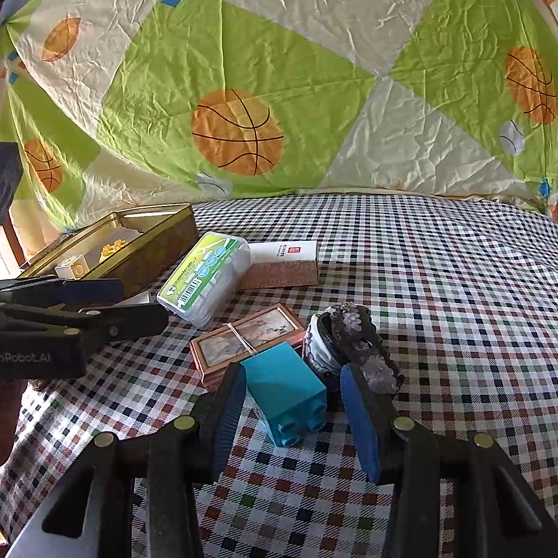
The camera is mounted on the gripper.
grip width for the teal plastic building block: 3.0 centimeters
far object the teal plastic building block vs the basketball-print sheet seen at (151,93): the basketball-print sheet
